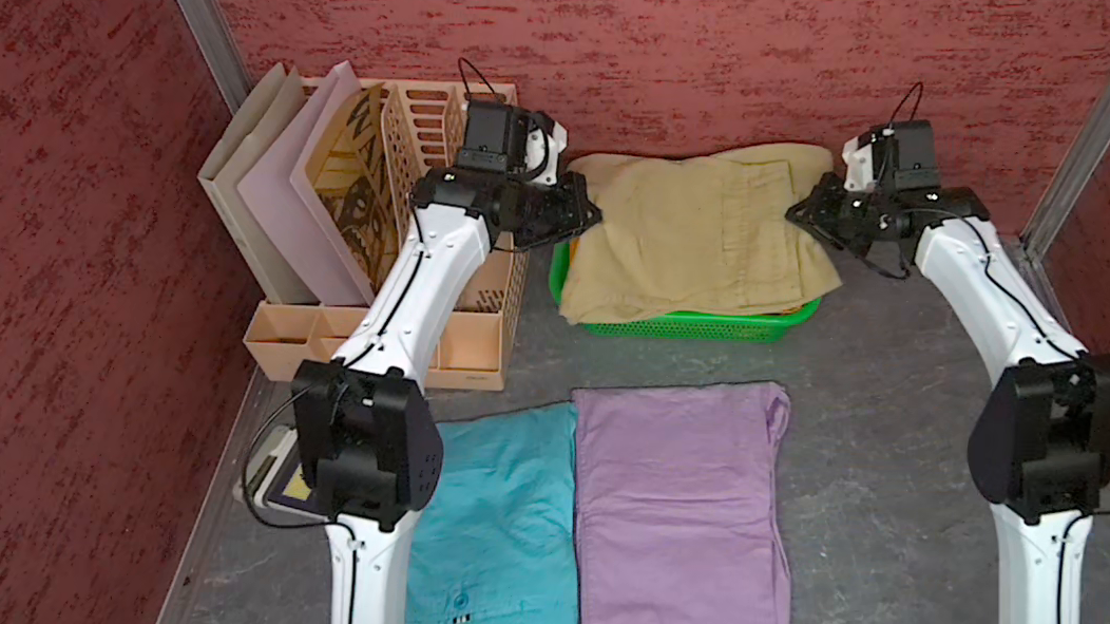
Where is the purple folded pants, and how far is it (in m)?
(685, 529), 0.912 m
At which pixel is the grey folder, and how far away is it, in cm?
(221, 178), 86.8 cm
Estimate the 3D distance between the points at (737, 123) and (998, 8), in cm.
35.7
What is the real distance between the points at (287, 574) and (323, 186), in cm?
46.1
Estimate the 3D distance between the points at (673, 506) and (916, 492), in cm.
31.0
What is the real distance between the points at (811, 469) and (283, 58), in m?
0.88
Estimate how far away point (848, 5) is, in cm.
95.8
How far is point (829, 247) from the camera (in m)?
0.91
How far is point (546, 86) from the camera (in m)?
1.05
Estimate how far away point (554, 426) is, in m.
0.98
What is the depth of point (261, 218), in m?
0.91
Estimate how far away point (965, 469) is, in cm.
65.8
